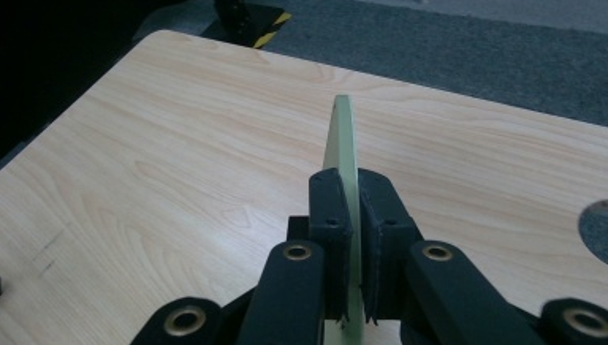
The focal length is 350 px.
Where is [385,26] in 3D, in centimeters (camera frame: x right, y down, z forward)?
(31.1, -55.6, 129.7)

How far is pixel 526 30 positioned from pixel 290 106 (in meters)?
1.153

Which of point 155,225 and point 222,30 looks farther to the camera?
point 222,30

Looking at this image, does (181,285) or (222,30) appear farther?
(222,30)

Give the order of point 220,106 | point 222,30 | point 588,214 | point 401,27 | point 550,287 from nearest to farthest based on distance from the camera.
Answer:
point 550,287
point 588,214
point 220,106
point 401,27
point 222,30

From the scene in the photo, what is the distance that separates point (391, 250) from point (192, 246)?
237 mm

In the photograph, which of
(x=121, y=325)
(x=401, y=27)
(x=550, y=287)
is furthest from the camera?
(x=401, y=27)

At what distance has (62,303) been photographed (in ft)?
0.926

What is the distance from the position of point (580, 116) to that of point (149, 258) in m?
1.097

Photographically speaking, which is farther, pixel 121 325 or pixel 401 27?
pixel 401 27

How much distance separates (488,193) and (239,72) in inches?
11.08

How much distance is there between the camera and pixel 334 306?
7.8 cm

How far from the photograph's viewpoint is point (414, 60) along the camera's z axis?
1164mm

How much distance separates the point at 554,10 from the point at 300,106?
126.7 cm

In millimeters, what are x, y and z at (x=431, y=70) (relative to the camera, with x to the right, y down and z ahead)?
(421, -337, 1122)

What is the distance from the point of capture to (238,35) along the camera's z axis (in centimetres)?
138.8

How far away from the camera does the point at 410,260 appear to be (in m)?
0.070

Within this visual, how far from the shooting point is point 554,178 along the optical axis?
23.7 centimetres

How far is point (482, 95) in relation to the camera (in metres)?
1.017

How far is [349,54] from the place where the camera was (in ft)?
4.129

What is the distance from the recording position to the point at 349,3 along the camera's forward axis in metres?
1.425

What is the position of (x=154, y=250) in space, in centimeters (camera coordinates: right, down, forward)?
(-12.3, 6.5, 28.7)

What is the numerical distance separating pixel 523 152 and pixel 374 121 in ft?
0.391
